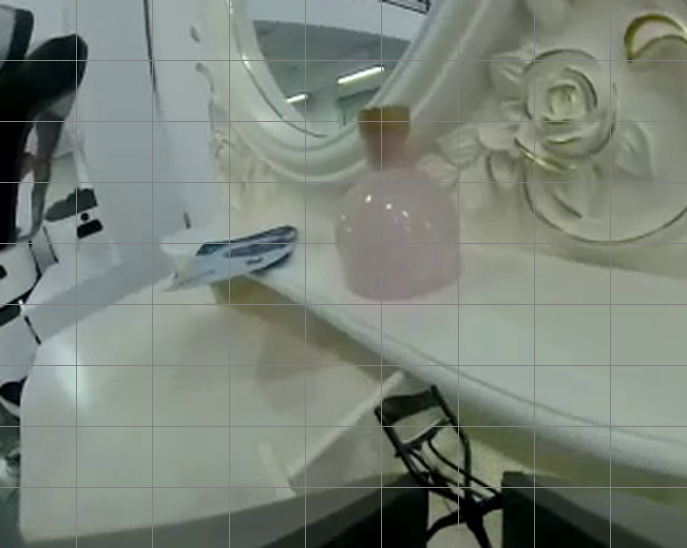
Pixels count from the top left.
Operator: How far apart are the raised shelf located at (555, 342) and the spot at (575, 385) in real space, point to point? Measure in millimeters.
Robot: A straight line from the raised shelf located at (555, 342) to the spot at (575, 385) would be 28 mm long.
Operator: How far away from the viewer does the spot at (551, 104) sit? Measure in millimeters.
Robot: The spot at (551, 104) has a depth from the camera of 147 mm.
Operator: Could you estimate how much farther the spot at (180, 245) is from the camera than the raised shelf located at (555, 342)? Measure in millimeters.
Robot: The extra depth of the spot at (180, 245) over the raised shelf located at (555, 342) is 389 mm.
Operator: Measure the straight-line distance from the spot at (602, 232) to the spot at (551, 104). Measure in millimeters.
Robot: Straight-line distance, the spot at (602, 232) to the spot at (551, 104): 81 mm.
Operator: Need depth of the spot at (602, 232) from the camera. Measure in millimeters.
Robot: The spot at (602, 232) is at a depth of 158 mm.
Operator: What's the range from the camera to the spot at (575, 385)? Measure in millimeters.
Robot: The camera sees the spot at (575, 385) at a depth of 100 mm.
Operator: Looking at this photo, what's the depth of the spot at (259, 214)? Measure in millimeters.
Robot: Seen from the camera, the spot at (259, 214) lies at a depth of 507 mm.
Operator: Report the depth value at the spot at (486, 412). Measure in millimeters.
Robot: Looking through the camera, the spot at (486, 412) is about 110 mm away.
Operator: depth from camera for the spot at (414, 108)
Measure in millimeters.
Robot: The camera is separated from the spot at (414, 108) by 230 mm.
